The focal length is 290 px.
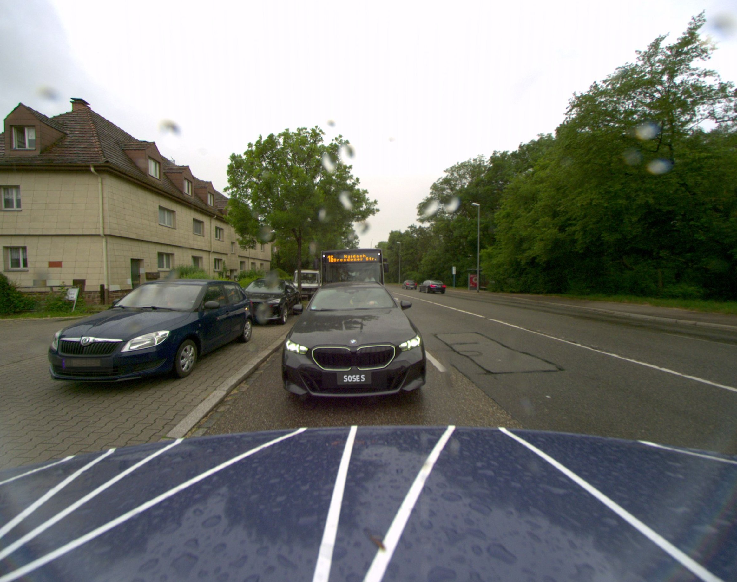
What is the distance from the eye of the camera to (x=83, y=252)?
12173 millimetres

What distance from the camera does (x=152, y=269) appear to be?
15311 mm

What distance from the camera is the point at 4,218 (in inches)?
460

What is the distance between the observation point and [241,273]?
95.1 feet

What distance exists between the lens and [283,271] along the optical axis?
110 ft

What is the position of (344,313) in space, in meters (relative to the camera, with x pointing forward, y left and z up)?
(6.79, 0.60, -0.52)

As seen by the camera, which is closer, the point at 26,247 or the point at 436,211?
the point at 26,247

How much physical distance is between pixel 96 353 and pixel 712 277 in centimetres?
2376

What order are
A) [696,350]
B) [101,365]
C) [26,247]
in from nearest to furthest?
[101,365]
[696,350]
[26,247]

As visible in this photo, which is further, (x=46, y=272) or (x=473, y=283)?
(x=473, y=283)

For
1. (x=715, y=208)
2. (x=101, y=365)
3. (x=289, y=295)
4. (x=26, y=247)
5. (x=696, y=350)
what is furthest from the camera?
(x=715, y=208)

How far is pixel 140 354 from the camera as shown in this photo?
3678mm

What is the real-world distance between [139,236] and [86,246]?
2204 mm

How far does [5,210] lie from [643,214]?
29105mm

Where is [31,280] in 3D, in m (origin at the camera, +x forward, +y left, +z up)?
(12.09, 15.03, 0.47)

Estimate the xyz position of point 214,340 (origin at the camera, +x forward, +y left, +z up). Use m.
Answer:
(5.09, 2.78, -0.89)

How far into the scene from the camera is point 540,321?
1072cm

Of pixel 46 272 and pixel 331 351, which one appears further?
pixel 46 272

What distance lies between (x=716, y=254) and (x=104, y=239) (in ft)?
90.0

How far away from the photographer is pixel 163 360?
375 centimetres

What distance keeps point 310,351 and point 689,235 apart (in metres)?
21.6

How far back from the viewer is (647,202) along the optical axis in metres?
13.7

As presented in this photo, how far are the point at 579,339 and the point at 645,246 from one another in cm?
1266
